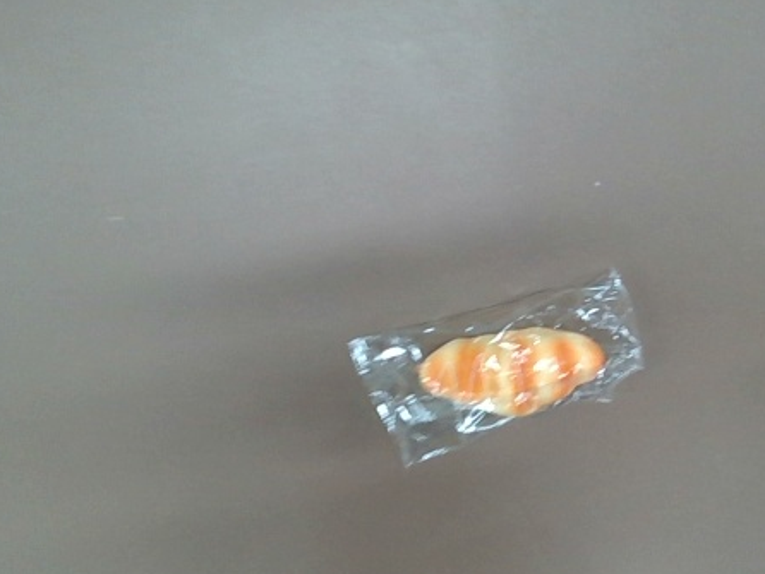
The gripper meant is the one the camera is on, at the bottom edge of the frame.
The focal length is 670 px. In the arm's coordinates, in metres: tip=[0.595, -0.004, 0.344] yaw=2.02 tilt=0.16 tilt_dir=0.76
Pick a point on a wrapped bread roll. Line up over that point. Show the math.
Wrapped bread roll: pixel (501, 369)
Where the gripper would land: (391, 282)
Offset right in the image ≈ 0.078 m
Offset up in the image ≈ -0.061 m
Image right, in the arm's axes = (cos(yaw), sin(yaw)) = (cos(2.02), sin(2.02)) = (-0.434, 0.901)
Image up, in the arm's axes = (-sin(yaw), cos(yaw)) = (-0.901, -0.434)
Move = offset right * image right + offset up * image up = 0.078 * (-0.434, 0.901) + (-0.061) * (-0.901, -0.434) = (0.021, 0.097) m
New position = tip + move = (0.595, -0.004) + (0.021, 0.097) = (0.616, 0.093) m
Distance to move = sqrt(0.021^2 + 0.097^2) = 0.099 m
Lined up to begin with (within 0.02 m)? 0.099 >= 0.02, so no
